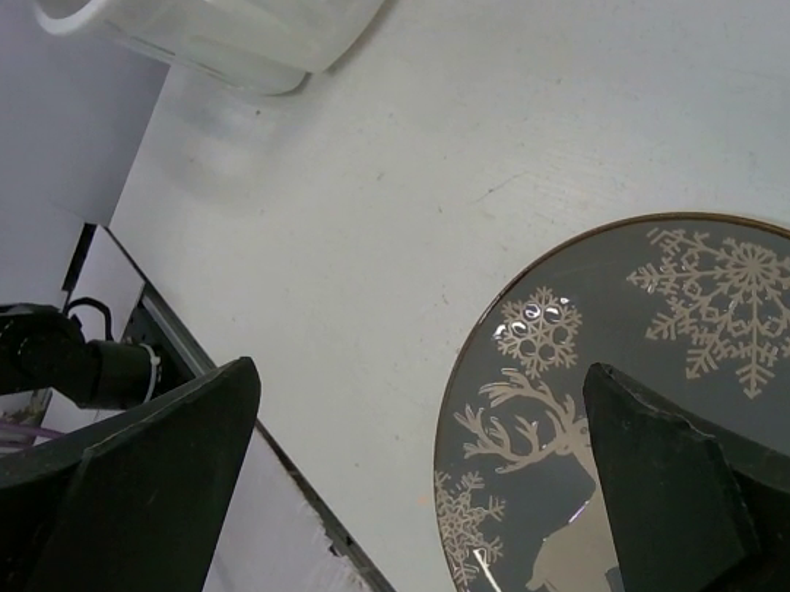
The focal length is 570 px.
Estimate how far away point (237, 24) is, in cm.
38.1
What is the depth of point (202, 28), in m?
0.377
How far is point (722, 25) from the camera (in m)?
0.260
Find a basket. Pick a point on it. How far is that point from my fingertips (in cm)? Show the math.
Where the fingertips would meet: at (420, 373), depth ≈ 14.9 cm
Basket: at (257, 19), depth ≈ 38.2 cm
Ahead = object depth - fingertip depth = 38.2 - 14.9 = 23.3 cm
Right of the fingertips ≈ -11.9 cm
Down from the fingertips ≈ -21.2 cm
Distance = √(ahead² + right² + down²) = √(23.3² + (-11.9)² + (-21.2)²) = 33.7 cm
